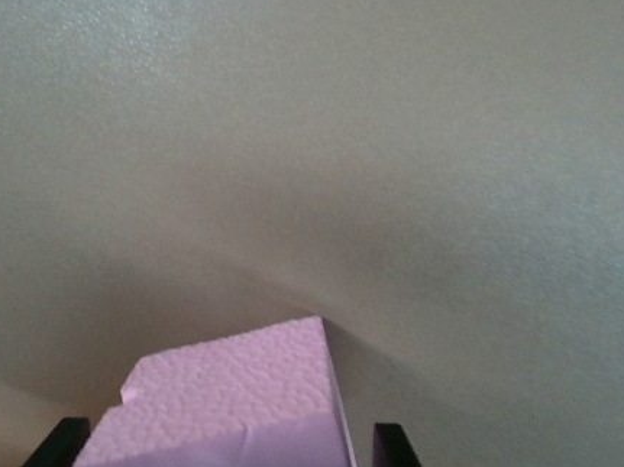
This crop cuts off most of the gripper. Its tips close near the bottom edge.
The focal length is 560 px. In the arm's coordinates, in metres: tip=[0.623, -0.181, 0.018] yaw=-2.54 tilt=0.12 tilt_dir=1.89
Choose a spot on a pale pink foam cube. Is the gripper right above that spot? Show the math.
Pale pink foam cube: pixel (233, 457)
Going straight down, the gripper lands at: (231, 458)
Error right in the image ≈ 0.005 m
Error up in the image ≈ 0.025 m
Image right, in the arm's axes = (cos(yaw), sin(yaw)) = (cos(-2.54), sin(-2.54)) = (-0.824, -0.566)
Image up, in the arm's axes = (-sin(yaw), cos(yaw)) = (0.566, -0.824)
Move = error right · image right + error up · image up = 0.005 · (-0.824, -0.566) + 0.025 · (0.566, -0.824) = (0.010, -0.023) m
Goal = tip + move = (0.623, -0.181) + (0.010, -0.023) = (0.633, -0.204) m
Distance to move = √(0.010² + (-0.023)²) = 0.025 m
Lined up (within 0.02 m)? 0.025 ≥ 0.02, so no
